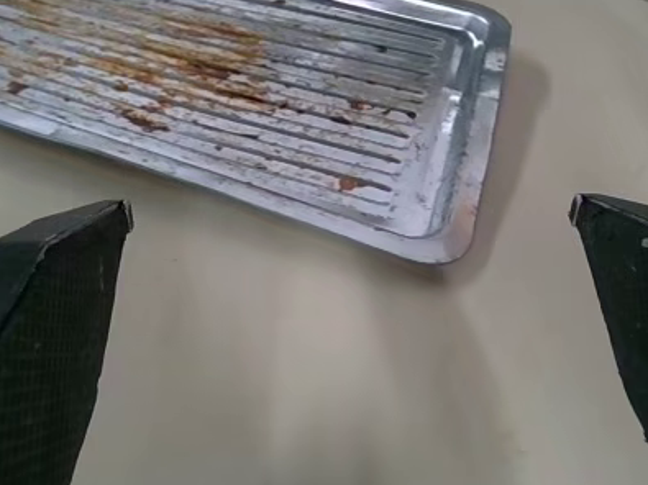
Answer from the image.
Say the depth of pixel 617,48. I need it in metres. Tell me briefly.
I'd estimate 0.278 m.
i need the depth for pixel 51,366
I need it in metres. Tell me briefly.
Looks like 0.073 m.
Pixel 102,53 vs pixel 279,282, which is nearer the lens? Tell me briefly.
The closer one is pixel 279,282.
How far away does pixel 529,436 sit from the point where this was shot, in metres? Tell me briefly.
It's about 0.137 m away.
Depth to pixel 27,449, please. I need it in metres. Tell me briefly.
Estimated at 0.068 m.
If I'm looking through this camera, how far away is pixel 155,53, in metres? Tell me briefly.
Roughly 0.223 m from the viewpoint.
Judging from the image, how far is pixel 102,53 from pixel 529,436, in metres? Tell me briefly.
My estimate is 0.181 m.
